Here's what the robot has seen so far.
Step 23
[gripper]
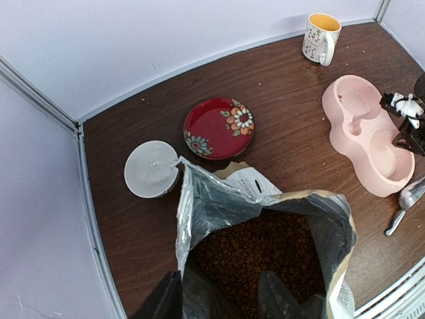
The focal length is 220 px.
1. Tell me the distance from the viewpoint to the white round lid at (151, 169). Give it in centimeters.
46.7
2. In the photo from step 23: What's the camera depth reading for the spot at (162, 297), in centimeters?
7.0
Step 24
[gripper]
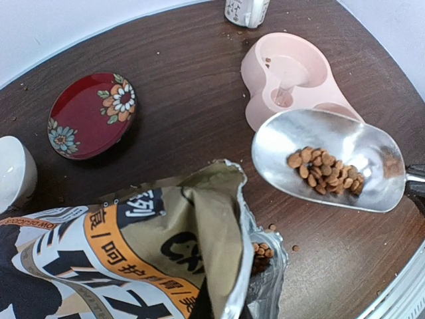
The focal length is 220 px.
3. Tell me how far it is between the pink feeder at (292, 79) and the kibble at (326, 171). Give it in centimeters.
28.4
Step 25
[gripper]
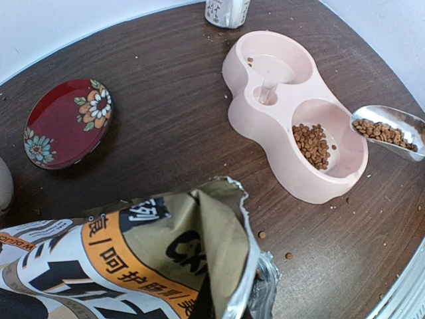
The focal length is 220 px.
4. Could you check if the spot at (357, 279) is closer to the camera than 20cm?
No.
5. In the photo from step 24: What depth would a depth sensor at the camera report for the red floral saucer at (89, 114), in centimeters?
31.0
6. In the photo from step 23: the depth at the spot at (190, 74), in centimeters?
57.4
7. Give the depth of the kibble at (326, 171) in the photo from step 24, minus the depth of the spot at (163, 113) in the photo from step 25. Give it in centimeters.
-17.9
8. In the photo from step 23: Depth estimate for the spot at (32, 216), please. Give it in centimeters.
32.7
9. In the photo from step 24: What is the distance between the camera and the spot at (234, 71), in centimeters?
36.7
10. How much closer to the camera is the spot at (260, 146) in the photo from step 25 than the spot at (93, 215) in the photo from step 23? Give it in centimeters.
16.3
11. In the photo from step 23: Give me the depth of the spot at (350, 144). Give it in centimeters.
41.5
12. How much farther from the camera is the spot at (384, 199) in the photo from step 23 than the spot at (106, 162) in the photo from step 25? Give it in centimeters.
12.4
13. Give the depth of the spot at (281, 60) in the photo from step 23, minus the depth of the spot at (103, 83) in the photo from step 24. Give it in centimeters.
23.0
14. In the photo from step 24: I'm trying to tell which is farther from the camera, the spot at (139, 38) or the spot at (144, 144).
spot at (139, 38)
